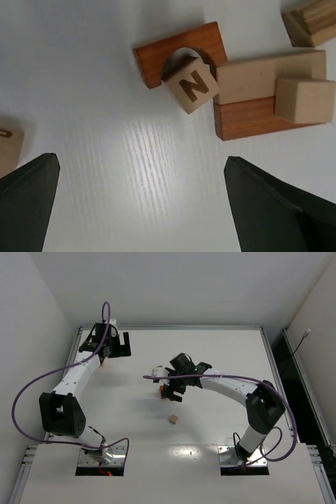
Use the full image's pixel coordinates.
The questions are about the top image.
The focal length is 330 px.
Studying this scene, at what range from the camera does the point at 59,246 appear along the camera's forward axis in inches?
10.73

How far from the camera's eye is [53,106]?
0.804 feet

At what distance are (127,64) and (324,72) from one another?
0.507 feet

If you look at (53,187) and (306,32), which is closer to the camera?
(53,187)

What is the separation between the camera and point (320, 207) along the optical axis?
0.09m

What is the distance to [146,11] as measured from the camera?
0.790 feet

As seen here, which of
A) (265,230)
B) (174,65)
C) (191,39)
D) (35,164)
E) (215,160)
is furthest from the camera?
(215,160)

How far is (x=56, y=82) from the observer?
0.791 ft

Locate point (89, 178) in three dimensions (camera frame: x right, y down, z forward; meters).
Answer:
(-0.064, 0.043, 0.263)

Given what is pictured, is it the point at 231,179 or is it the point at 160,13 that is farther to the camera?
the point at 160,13

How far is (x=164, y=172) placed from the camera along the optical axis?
10.78 inches

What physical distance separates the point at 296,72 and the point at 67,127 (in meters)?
0.18

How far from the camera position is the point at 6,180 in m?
0.11

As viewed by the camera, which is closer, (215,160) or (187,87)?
(187,87)

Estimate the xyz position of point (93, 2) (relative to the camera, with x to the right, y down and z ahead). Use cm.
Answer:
(-5.5, -9.0, 23.3)

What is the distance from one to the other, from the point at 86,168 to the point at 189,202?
0.304ft

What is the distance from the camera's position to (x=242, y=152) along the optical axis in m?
0.28

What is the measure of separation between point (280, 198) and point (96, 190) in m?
0.20

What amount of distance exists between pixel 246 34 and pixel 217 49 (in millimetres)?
45

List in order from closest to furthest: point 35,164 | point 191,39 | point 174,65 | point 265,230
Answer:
point 265,230, point 35,164, point 191,39, point 174,65

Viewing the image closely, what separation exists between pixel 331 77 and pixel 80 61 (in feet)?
0.68

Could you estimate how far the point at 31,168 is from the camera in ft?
0.40

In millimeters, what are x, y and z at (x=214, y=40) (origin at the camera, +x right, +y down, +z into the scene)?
(32, -59, 226)
